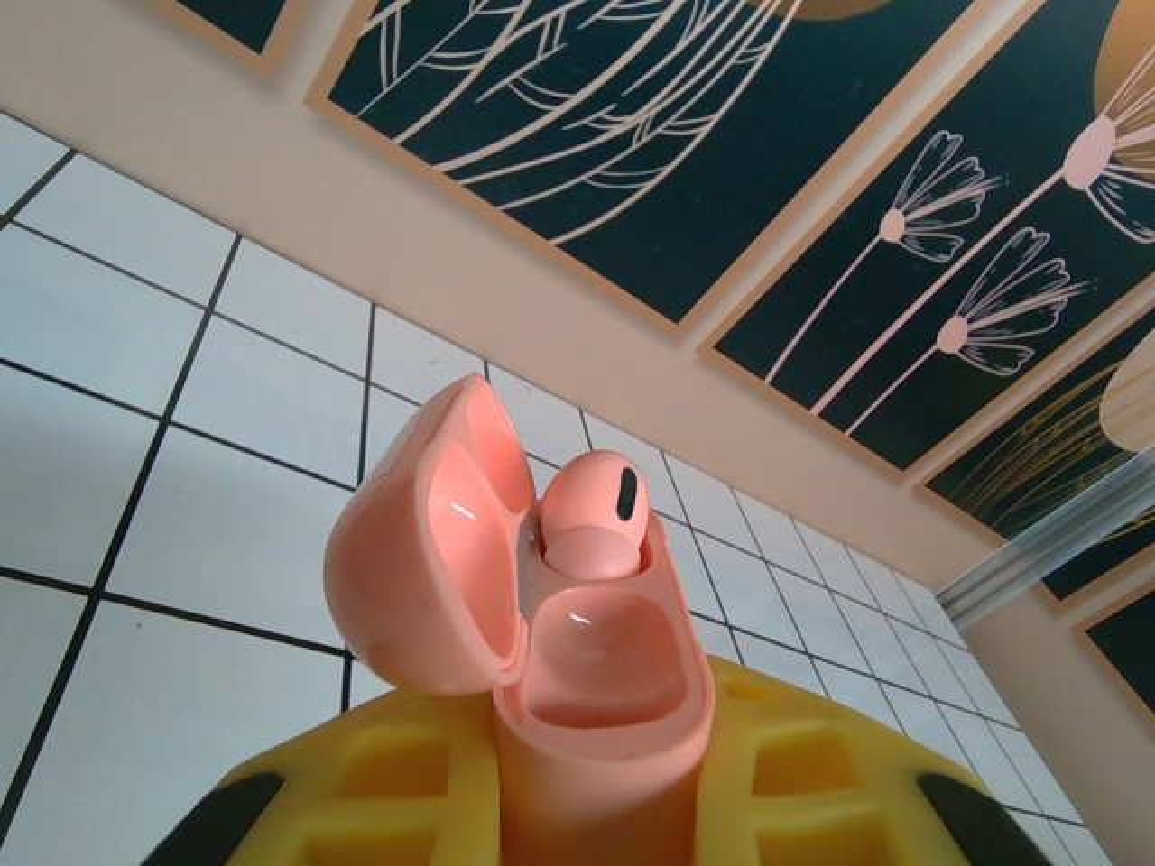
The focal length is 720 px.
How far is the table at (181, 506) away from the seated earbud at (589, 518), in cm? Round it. 28 cm
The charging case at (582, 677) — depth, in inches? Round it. 3 in
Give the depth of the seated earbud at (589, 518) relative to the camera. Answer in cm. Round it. 9 cm
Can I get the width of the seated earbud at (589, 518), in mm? 13 mm
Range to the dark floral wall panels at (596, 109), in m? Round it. 0.47 m
